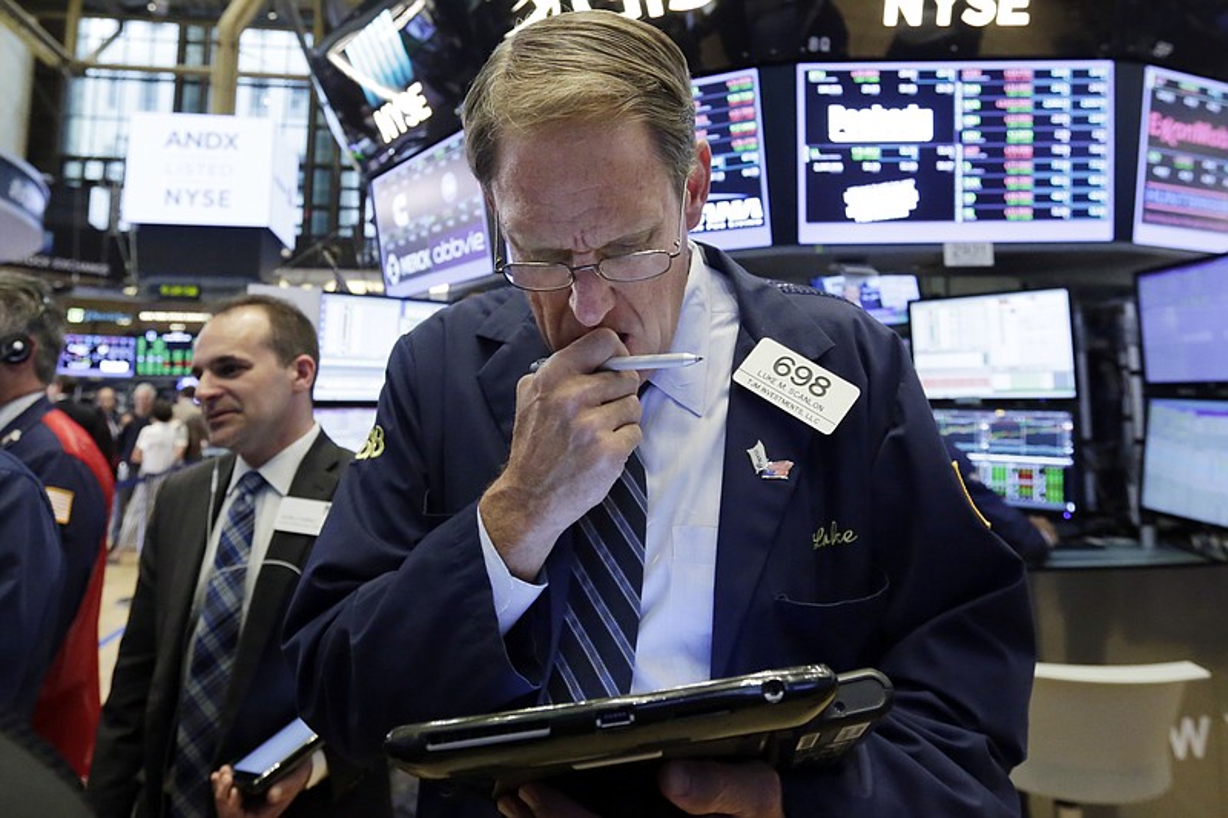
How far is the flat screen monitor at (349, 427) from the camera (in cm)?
353.7
